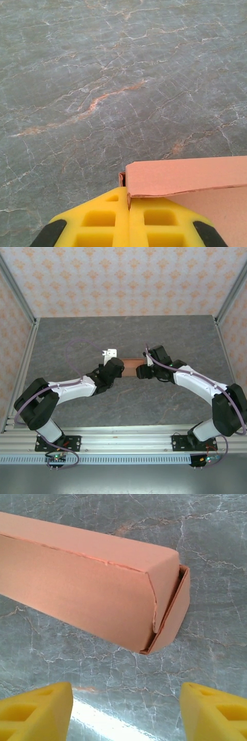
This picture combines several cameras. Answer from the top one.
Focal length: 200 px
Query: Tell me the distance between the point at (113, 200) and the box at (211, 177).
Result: About 4.5 cm.
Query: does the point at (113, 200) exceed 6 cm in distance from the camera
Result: Yes.
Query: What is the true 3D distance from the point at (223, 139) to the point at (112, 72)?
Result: About 16.8 cm.
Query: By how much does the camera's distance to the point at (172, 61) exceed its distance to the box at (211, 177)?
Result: About 21.2 cm.
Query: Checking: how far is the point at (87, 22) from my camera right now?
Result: About 34.5 cm.
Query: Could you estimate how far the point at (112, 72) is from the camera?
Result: About 28.4 cm.
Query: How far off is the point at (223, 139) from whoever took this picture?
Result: About 23.4 cm.
